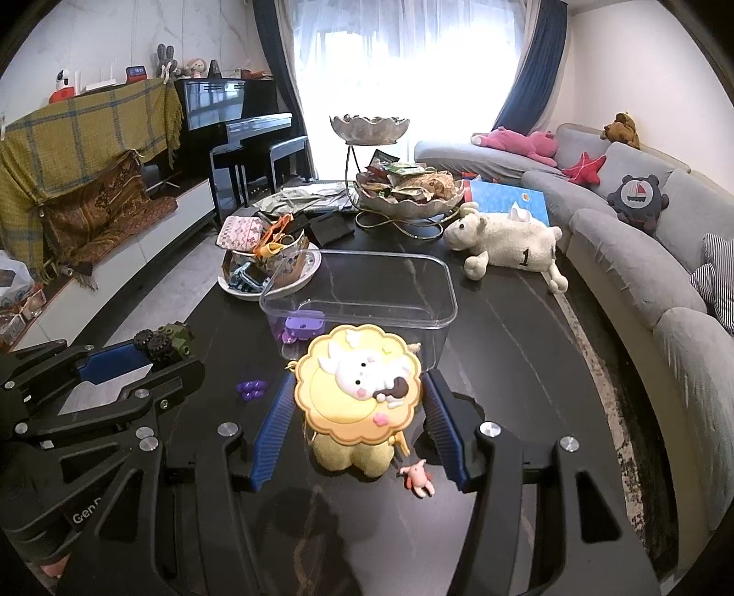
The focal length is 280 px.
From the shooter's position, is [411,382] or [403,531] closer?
[411,382]

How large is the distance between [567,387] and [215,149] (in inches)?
76.87

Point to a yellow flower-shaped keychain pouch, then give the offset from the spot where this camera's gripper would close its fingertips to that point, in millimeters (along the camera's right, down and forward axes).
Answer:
[358,384], offset (-2, -1, -17)

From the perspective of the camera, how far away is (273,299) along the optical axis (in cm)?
35.9

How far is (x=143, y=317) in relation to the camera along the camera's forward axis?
41.37 inches

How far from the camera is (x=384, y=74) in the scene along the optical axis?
1.988m

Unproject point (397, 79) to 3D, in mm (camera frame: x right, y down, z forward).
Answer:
(356, -2016, 2001)

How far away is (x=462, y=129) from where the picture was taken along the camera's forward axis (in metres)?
2.195

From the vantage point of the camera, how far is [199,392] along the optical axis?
1.062 ft

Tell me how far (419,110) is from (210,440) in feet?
9.245

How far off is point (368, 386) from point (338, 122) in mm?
605

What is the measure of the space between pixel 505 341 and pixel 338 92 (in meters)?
2.697

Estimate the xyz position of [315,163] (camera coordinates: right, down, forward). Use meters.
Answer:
(-0.433, -1.346, 2.570)

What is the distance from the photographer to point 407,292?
44.3cm

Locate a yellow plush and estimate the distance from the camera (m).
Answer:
(353, 453), 0.236 m

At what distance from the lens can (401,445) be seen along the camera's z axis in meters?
0.242

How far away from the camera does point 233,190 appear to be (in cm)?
200.9

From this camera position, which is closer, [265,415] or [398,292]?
[265,415]

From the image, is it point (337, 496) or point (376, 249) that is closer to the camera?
point (337, 496)
